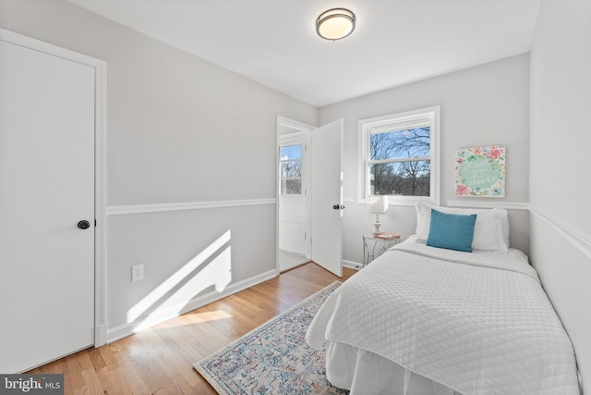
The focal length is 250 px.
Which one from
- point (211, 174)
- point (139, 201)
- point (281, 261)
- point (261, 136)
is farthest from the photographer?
point (281, 261)

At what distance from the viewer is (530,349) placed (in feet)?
3.20

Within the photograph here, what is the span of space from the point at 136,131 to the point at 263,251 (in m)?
1.91

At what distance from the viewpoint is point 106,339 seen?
1.94m

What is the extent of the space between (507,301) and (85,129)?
2.82 m

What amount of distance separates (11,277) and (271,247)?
2.28 metres

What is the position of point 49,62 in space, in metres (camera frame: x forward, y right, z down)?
(1.67, -1.62, -0.89)

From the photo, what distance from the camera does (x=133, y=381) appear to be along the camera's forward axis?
1.57 meters

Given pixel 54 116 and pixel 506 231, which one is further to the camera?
pixel 506 231

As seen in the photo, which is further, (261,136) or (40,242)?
(261,136)

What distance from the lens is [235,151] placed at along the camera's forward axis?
2861 mm

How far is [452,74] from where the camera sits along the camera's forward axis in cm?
285

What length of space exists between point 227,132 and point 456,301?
8.16 ft

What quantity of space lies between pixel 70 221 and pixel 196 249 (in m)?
1.01

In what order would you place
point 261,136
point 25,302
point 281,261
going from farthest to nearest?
point 281,261, point 261,136, point 25,302

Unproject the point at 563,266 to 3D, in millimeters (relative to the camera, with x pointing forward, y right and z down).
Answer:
(1176, 1242, 321)

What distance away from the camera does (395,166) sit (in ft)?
11.1

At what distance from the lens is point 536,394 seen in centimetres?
93

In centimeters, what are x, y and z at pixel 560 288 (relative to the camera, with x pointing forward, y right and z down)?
(122, 127, 43)

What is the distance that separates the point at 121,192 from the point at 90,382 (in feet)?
4.15

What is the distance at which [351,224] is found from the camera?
3.71 meters

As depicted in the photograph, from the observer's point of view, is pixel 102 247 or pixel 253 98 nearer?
pixel 102 247

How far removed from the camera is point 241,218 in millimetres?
2957
